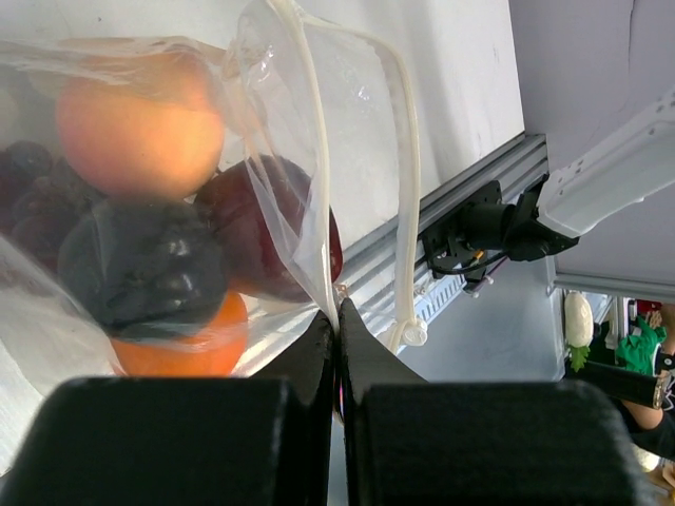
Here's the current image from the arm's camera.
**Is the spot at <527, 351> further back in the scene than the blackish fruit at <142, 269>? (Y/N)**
Y

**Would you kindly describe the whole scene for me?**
A dark gripper is pinching the edge of an open, transparent bag that holds several round fruits in orange, dark red and blackish tones, along with some small dark ones. The bag rests on a white surface edged with a metal rail. On the right there is a white mechanical arm with a black mount, and further back are some assorted items, including something green.

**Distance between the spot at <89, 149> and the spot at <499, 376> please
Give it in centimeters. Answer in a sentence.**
The real-world distance between the spot at <89, 149> and the spot at <499, 376> is approximately 68.7 cm.

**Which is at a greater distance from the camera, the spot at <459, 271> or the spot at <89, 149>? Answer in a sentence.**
Of the spot at <459, 271> and the spot at <89, 149>, the more distant from the viewpoint is the spot at <459, 271>.

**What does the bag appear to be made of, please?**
It appears to be made of clear, flexible plastic.

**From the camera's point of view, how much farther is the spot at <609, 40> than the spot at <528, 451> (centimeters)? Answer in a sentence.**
Relative to the camera, the spot at <609, 40> is deeper than the spot at <528, 451> by 58.1 cm.

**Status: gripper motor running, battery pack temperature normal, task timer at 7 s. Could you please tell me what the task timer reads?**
It reads 7 s.

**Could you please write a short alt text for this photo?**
A gripper holds the edge of a clear zip bag with assorted fruit inside, above a white surface.

